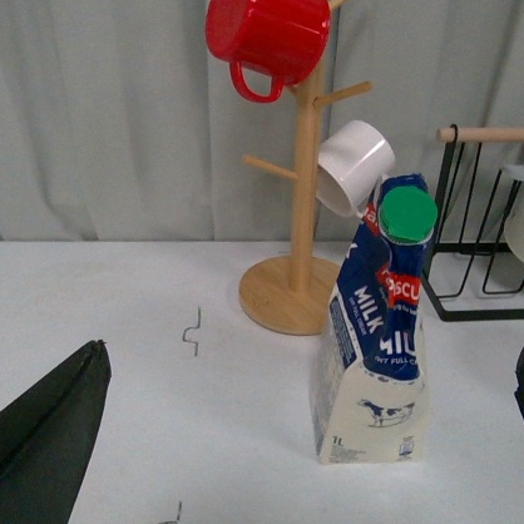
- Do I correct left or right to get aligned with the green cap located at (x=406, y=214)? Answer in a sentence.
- Aligning the TCP with the green cap located at (x=406, y=214) requires a shift to the right.
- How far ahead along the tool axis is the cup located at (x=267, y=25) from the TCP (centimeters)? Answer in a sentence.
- Along the tool axis, the cup located at (x=267, y=25) sits beyond the tool tip by 29.4cm.
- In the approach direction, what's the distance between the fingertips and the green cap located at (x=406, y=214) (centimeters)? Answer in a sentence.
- In the gripper's forward direction, the gap from the tips to the green cap located at (x=406, y=214) measures 15.9cm.
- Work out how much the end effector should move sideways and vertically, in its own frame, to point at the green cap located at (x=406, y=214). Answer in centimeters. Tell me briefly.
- You'd move 7.0cm right and 5.1cm down.
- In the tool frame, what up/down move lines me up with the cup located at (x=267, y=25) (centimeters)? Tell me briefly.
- Shift 2.6cm up.
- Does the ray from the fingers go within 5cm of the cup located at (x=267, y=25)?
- yes
